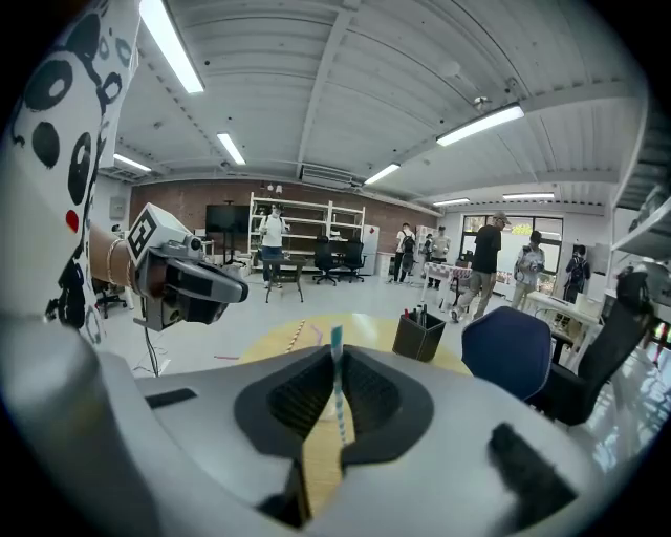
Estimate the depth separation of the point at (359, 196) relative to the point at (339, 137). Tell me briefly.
Roughly 7.7 feet.
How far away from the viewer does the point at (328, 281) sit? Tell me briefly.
It's 12.8 feet away.
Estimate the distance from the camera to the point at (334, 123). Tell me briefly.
Estimated at 6.8 feet.
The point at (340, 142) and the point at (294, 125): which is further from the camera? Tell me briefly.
Looks like the point at (340, 142).
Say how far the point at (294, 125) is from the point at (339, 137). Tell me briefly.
It's about 2.8 feet.
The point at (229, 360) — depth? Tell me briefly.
Roughly 3.7 feet.
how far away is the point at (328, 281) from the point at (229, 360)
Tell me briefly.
Approximately 9.6 feet.
